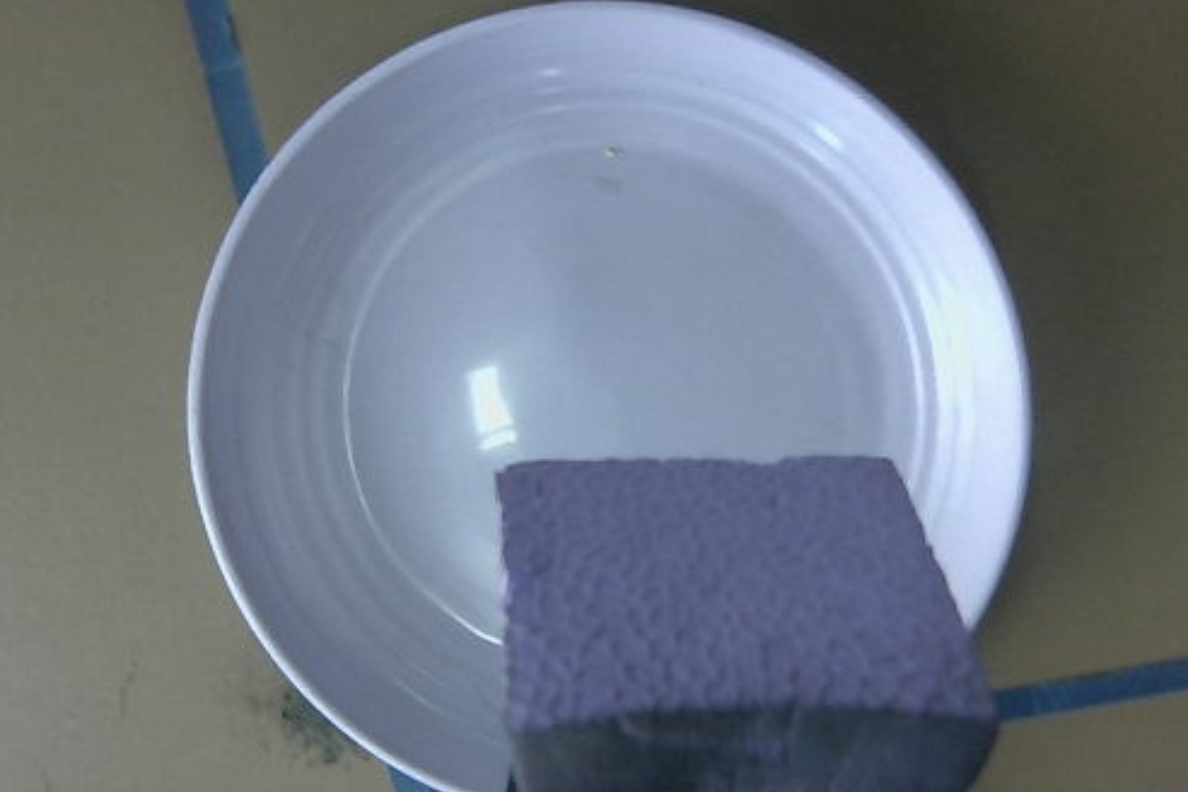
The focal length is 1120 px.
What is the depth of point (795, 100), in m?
0.257
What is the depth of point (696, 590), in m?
0.137
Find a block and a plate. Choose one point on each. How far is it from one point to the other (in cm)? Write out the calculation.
Block: pixel (737, 655), depth ≈ 12.9 cm
Plate: pixel (339, 319), depth ≈ 27.3 cm
Offset in the image plane ≈ 9.8 cm
Depth offset = 27.3 - 12.9 = 14.4 cm
Straight-line distance = √(offset in the image plane² + depth offset²) = √(9.8² + 14.4²) = 17.4 cm
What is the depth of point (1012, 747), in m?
0.310
